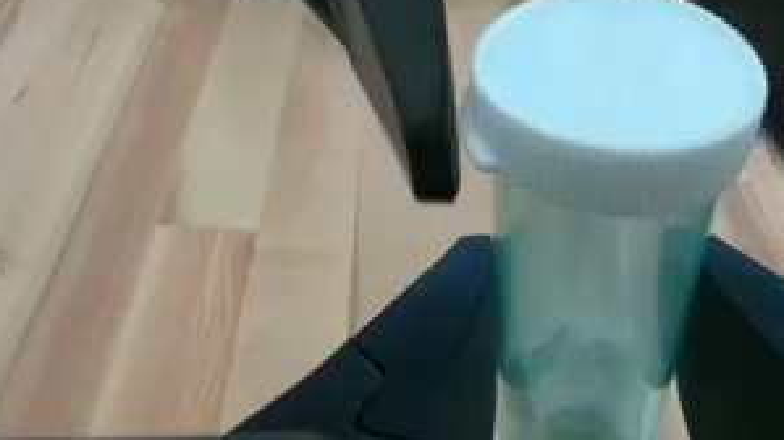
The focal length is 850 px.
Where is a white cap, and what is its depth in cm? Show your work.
Location: (614, 100)
Endpoints: (473, 71), (756, 128)
Size in the image = sqrt((756 - 473)^2 + (128 - 71)^2) = 289 px
Actual size: about 2.4 cm
Distance from the camera = focal length * actual size / size in the image = 850 * 2.4 / 289 = 7.1 cm
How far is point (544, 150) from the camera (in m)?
0.069
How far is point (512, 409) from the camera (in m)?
0.099
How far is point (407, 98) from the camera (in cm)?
8.2
